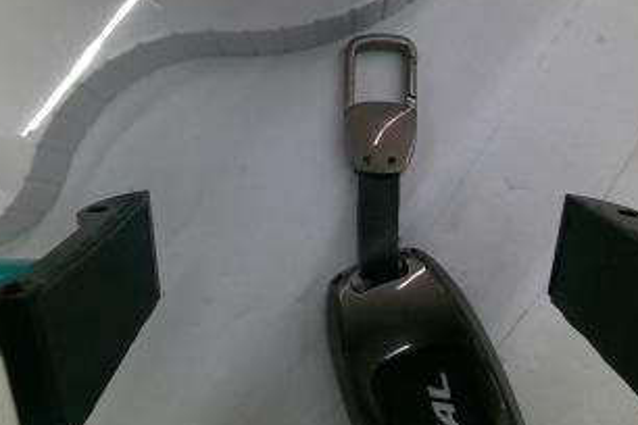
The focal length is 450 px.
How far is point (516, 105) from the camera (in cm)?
13.6
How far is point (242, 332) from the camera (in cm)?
13.3
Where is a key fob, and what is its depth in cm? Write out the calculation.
Pixel: (420, 373)
Endpoints: (341, 384), (487, 336)
Apparent size = sqrt((487 - 341)**2 + (384 - 336)**2) = 154 px
Physical size ~ 3.8 cm
Distance = focal length * physical size / apparent size = 450 * 3.8 / 154 = 11.1 cm
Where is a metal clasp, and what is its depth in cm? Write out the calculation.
Pixel: (380, 121)
Endpoints: (347, 104), (415, 104)
Apparent size = 415 - 347 = 68 px
Physical size ~ 2.0 cm
Distance = focal length * physical size / apparent size = 450 * 2.0 / 68 = 13.2 cm
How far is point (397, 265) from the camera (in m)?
0.117
